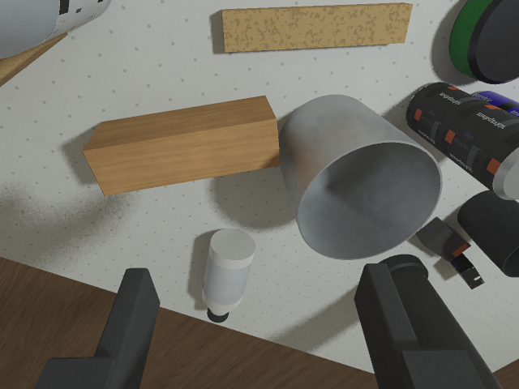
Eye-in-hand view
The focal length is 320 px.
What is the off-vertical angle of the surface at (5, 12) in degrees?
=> 24 degrees
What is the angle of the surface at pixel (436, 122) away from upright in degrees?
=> 0 degrees
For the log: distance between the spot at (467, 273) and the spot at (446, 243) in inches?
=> 3 inches
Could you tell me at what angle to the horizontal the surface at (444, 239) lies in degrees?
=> 0 degrees
